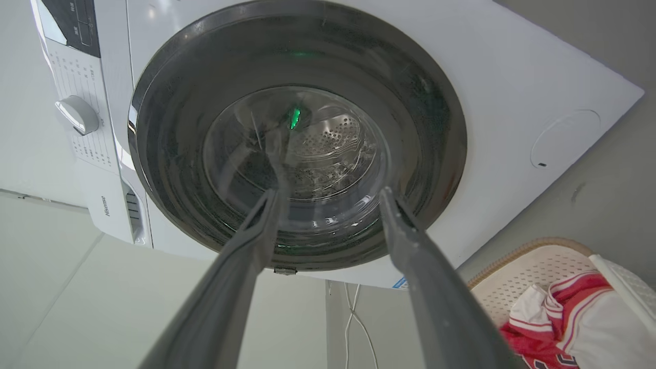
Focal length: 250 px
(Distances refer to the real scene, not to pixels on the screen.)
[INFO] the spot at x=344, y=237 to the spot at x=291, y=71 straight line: 13 in
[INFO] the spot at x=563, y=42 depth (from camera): 12 in
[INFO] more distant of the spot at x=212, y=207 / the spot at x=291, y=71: the spot at x=212, y=207
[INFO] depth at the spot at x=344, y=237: 20 in
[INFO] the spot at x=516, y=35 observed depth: 12 in
